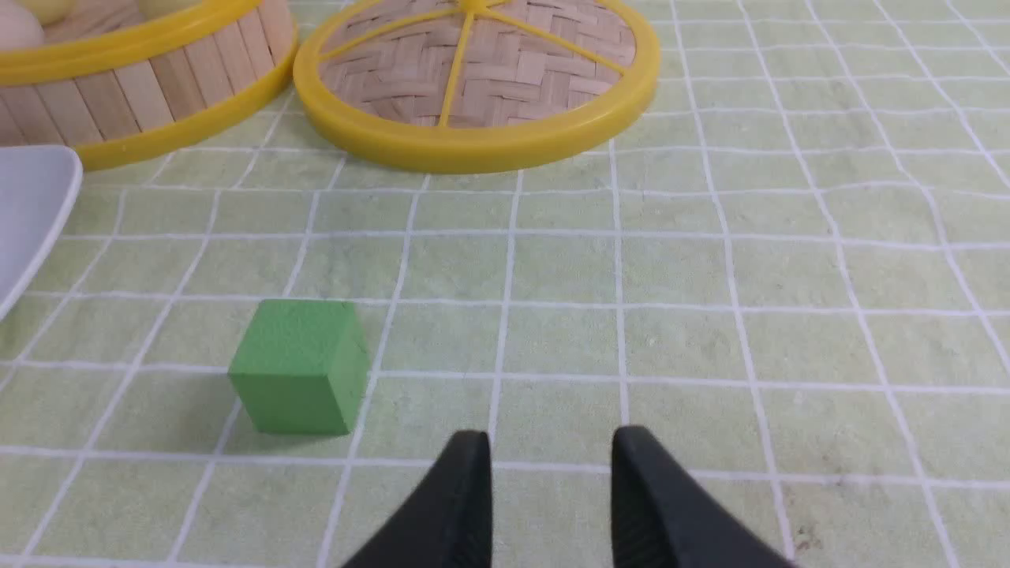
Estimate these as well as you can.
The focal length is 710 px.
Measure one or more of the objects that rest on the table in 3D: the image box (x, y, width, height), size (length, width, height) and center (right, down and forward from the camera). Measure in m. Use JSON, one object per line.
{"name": "green cube", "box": [229, 300, 140, 135], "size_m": [0.037, 0.034, 0.036], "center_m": [-0.071, 0.032, 0.262]}

